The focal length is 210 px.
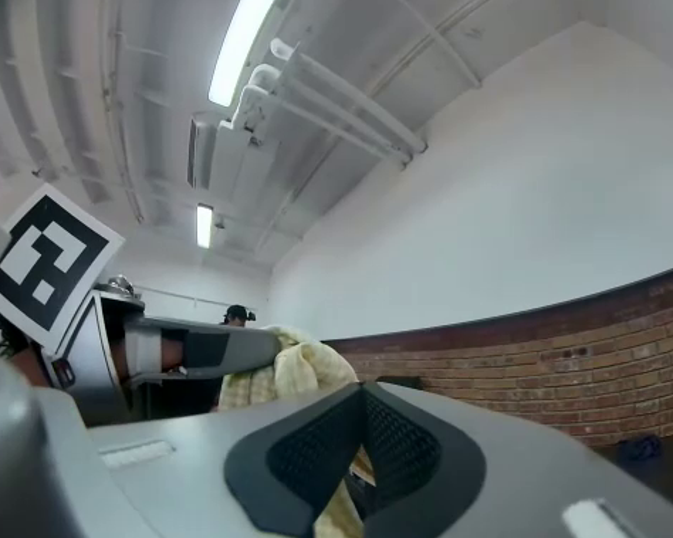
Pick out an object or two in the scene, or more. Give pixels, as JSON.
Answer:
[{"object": "garment", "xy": [335, 534]}]

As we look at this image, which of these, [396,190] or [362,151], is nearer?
[396,190]

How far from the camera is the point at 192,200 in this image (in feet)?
10.06

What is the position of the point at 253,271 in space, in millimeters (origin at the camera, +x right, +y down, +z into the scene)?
(-1826, 53, 4647)

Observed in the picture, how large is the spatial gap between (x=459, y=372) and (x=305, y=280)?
2311 millimetres

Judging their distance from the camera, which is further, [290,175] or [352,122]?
[290,175]

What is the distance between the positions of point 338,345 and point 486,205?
1867 mm

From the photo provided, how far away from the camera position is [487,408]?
0.84 meters

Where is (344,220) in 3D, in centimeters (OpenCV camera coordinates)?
(8.3, -55.2, 242.7)

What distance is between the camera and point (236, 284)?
441.6 centimetres

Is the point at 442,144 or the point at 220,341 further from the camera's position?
the point at 442,144

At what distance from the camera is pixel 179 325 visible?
0.11m

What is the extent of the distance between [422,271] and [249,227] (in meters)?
3.14

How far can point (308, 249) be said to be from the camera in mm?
3193

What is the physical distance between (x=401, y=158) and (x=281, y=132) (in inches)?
48.57

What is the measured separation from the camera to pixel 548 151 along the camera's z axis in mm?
716

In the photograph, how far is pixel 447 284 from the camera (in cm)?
114.2

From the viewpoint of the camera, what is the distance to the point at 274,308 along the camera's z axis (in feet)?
13.50
